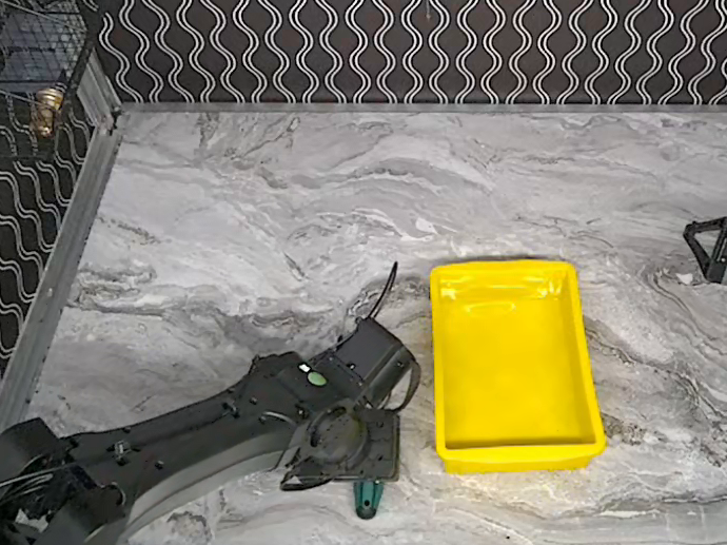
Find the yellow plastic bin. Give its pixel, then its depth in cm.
(513, 371), 93.5 cm
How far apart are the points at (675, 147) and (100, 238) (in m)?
0.838
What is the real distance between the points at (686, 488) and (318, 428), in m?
0.466
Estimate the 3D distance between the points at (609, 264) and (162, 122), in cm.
70.3
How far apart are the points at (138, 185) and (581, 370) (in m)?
0.685
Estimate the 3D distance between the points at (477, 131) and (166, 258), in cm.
48.7
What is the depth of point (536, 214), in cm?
110.3
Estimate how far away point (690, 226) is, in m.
0.808
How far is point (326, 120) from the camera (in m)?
1.221
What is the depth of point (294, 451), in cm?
60.5
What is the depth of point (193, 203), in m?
1.116
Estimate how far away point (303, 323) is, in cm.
99.5
